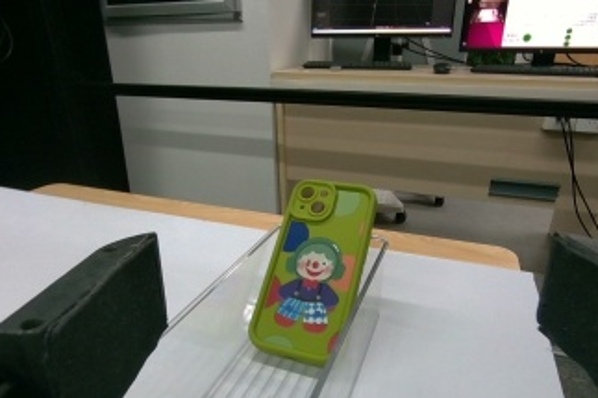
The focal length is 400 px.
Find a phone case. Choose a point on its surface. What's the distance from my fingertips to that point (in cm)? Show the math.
Where the fingertips would meet: at (347, 245), depth ≈ 11.2 cm
Phone case: at (315, 269), depth ≈ 32.1 cm
Forward = object depth - fingertip depth = 32.1 - 11.2 = 20.9 cm
Right of the fingertips ≈ -0.9 cm
Down from the fingertips ≈ 3.1 cm
Distance = sqrt(forward^2 + right^2 + down^2) = sqrt(20.9^2 + (-0.9)^2 + 3.1^2) = 21.1 cm
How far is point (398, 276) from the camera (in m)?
0.416
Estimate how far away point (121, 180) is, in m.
1.626
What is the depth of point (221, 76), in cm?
154.4
